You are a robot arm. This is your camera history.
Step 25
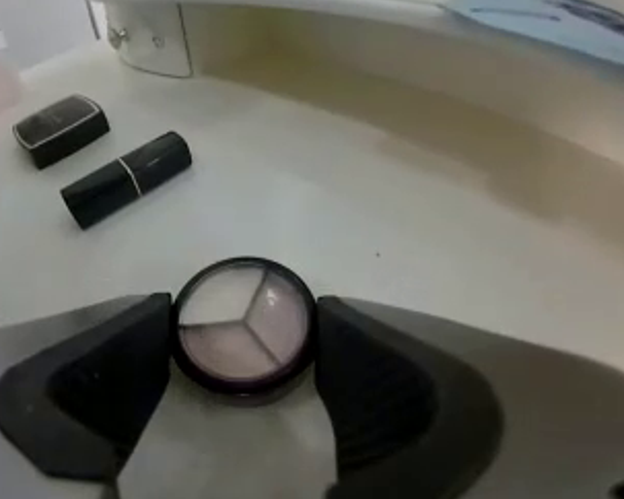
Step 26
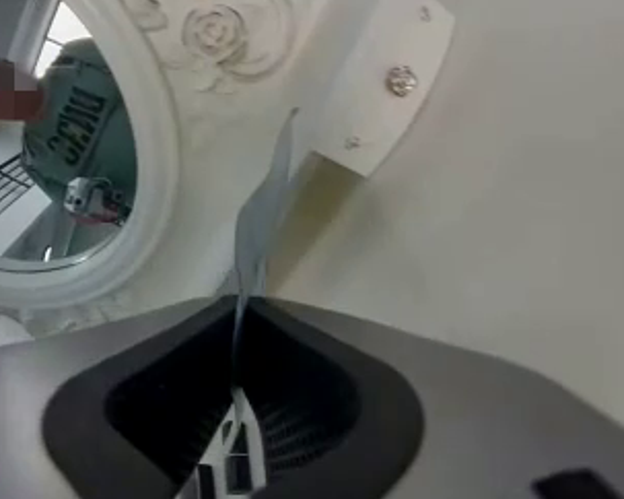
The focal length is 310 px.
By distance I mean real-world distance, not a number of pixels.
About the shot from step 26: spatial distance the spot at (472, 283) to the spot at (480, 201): 2.1 inches.
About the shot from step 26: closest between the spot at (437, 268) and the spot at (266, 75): The spot at (437, 268).
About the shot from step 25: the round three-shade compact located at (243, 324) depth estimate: 4.0 inches.
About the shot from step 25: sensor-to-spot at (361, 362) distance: 3.3 inches.
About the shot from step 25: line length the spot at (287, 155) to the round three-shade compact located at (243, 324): 4.6 inches.
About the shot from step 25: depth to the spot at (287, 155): 7.3 inches.
